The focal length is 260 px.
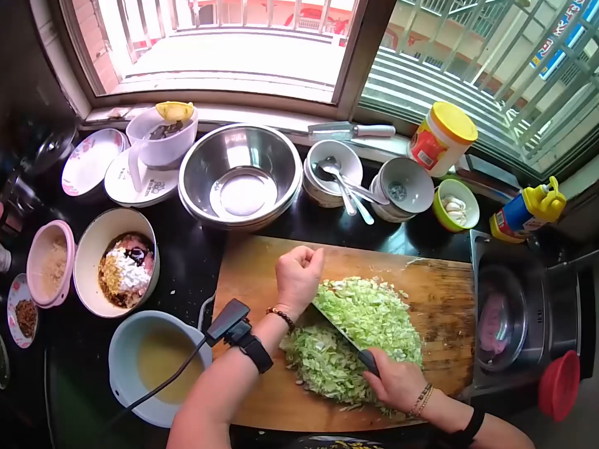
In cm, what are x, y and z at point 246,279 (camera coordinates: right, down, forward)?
(-9.4, 9.6, 43.6)

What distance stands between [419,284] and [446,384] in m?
0.23

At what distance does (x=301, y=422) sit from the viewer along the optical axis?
13.39 inches

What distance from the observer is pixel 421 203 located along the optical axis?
0.45 m

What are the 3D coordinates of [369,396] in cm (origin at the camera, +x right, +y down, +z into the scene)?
(11.7, 29.5, 35.2)

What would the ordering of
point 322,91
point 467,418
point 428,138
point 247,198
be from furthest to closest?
point 322,91 → point 247,198 → point 428,138 → point 467,418

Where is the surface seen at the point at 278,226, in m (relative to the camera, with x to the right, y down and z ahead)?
(-0.049, 0.005, 0.590)

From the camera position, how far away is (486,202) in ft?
2.11

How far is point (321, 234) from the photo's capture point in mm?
596

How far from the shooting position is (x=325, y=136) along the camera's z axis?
1.614 ft

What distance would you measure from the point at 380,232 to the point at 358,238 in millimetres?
57

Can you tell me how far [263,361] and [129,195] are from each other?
15.32 inches

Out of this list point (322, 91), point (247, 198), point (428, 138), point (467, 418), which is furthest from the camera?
point (322, 91)

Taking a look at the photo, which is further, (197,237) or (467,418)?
(197,237)

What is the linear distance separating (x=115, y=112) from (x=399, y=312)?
2.671 ft

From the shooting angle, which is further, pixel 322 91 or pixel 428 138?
pixel 322 91

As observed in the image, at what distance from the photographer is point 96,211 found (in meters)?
0.41

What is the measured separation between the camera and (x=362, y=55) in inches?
14.49

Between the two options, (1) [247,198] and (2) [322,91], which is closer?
(1) [247,198]

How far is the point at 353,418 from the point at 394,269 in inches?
11.79

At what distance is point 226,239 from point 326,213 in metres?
0.24

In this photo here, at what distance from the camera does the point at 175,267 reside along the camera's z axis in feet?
1.52

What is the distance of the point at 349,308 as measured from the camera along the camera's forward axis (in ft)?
1.36
